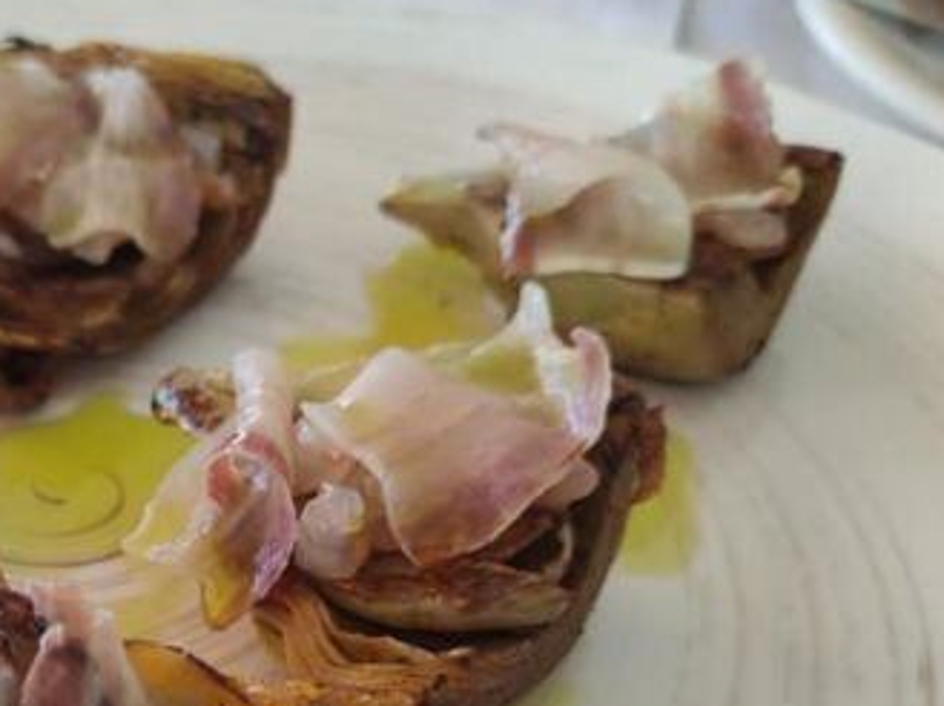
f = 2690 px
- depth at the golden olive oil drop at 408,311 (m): 0.31
